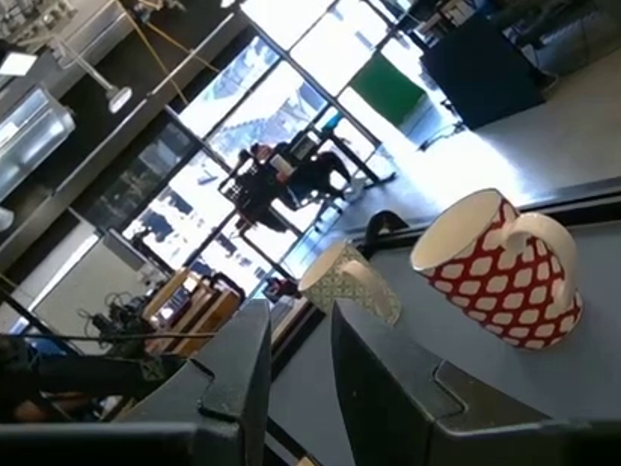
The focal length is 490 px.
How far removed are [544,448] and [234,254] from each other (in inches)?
147.43

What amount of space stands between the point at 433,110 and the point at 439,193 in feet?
2.888

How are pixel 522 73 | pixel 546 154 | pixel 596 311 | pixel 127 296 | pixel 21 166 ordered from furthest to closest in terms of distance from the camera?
1. pixel 127 296
2. pixel 21 166
3. pixel 522 73
4. pixel 546 154
5. pixel 596 311

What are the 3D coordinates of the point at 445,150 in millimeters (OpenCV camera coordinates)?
(979, -607, 3723)

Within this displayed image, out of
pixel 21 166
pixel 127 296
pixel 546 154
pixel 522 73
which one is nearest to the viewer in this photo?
pixel 546 154

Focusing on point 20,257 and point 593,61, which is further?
point 20,257

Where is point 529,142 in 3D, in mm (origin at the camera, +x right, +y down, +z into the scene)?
(1171, -485, 2760)

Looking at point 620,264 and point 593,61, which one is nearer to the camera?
point 620,264

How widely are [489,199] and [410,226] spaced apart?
0.400 meters

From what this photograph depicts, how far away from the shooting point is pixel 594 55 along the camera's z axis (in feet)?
9.535

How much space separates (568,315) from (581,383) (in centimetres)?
5.7

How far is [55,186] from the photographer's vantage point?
382.0cm

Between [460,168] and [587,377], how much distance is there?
9.971 feet

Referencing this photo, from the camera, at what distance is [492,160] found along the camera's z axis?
295.0cm

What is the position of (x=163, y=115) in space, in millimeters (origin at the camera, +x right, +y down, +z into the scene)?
(-1217, -970, 3980)

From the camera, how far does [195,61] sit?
4011mm

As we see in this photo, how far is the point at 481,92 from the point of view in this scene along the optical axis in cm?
314.6

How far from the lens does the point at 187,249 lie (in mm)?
3907

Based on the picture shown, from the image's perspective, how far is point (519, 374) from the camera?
0.377 meters

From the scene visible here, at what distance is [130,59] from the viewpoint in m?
3.929

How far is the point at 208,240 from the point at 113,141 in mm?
1137

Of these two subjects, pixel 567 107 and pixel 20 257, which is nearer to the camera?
pixel 567 107

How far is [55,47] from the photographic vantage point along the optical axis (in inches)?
130.87
